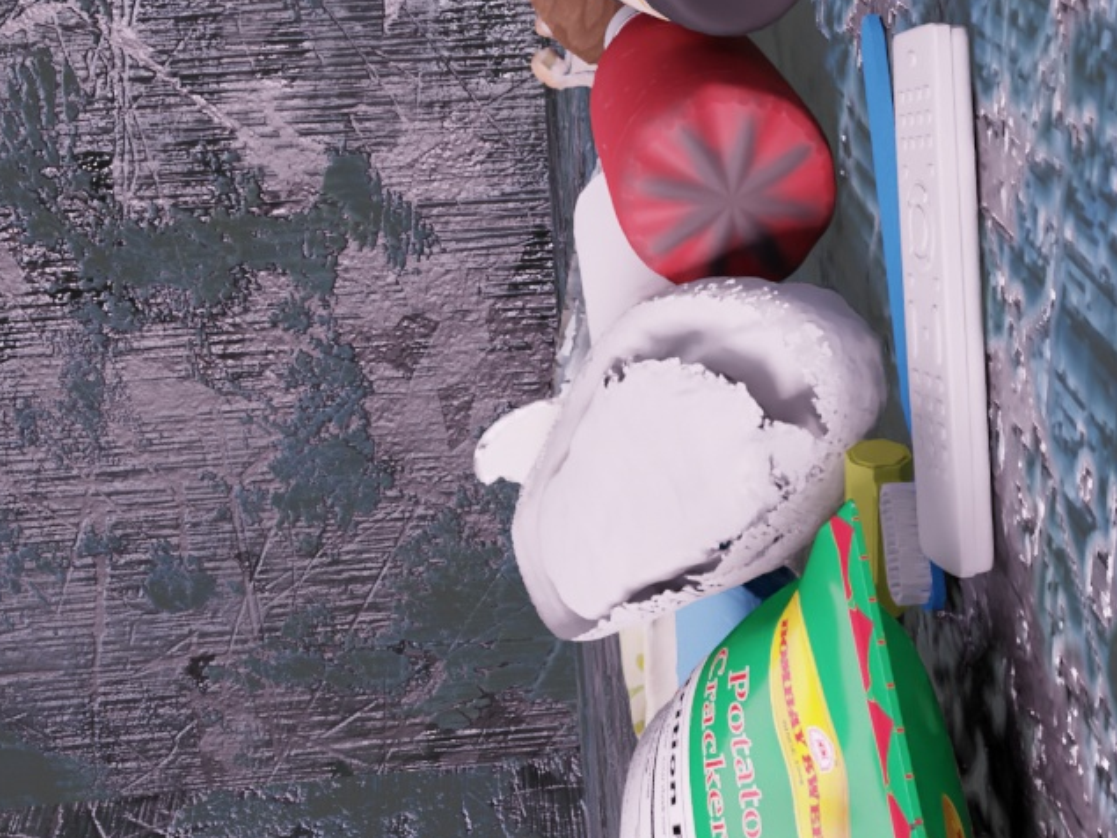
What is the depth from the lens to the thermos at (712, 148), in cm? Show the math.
Opposite edges: (674, 24), (674, 283)
True size across the view ≈ 9.9 cm
Apparent size = 283 - 24 = 259 px
Focal length ≈ 1610 px
Distance = focal length · true size / apparent size = 1610 · 9.9 / 259 = 61.5 cm
